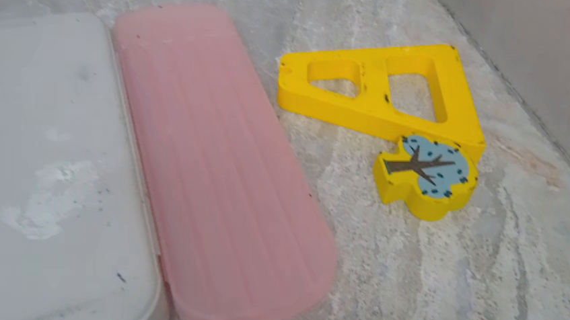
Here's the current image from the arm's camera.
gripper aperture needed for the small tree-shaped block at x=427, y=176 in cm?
5.3 cm

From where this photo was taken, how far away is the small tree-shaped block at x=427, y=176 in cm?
24.7 cm

